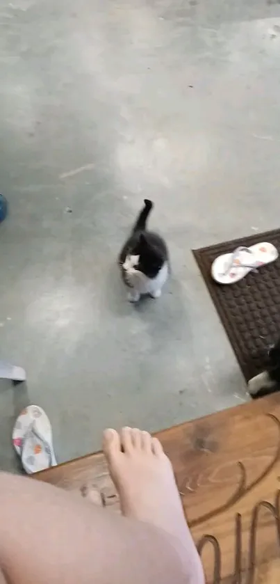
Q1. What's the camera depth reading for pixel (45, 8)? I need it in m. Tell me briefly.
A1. Roughly 3.78 m.

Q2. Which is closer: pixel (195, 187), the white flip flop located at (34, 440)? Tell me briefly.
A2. The white flip flop located at (34, 440), by the look of it.

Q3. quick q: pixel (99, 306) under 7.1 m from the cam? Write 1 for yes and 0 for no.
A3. 1

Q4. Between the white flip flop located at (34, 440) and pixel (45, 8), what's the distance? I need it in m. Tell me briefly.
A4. 2.08 m

